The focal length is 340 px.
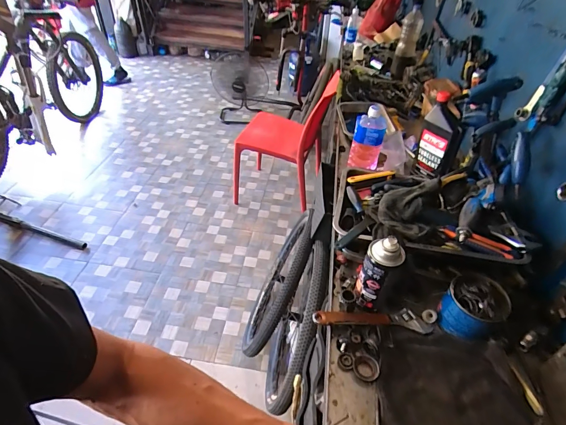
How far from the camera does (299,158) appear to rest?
1893 mm

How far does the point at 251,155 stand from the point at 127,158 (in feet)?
2.961

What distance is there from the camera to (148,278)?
5.756ft

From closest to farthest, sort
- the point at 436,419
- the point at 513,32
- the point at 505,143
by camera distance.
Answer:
the point at 436,419 < the point at 505,143 < the point at 513,32

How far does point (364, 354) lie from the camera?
0.608 meters

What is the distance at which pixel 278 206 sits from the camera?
7.472 ft

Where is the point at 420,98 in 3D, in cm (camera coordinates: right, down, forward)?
(53.1, -43.8, 130.6)

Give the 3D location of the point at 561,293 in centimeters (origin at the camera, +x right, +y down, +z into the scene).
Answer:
(51.0, 14.8, 62.1)

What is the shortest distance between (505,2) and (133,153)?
2.342 meters

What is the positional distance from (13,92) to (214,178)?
1.398m

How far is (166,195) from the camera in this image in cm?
221.7

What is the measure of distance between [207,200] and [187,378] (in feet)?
6.279

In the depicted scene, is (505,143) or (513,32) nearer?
(505,143)

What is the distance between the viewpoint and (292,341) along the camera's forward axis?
1.320 meters

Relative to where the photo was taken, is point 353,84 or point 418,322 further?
point 353,84

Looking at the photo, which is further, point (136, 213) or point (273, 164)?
point (273, 164)

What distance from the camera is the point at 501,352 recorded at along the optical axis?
61.6 centimetres

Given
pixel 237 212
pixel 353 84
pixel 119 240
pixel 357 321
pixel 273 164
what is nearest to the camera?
pixel 357 321

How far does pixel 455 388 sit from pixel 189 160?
7.635 ft

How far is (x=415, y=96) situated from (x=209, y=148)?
175.7cm

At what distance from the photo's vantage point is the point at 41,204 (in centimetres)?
211.2

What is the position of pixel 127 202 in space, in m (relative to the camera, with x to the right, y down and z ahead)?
(-0.986, -0.064, 2.153)

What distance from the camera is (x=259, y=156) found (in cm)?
257.7
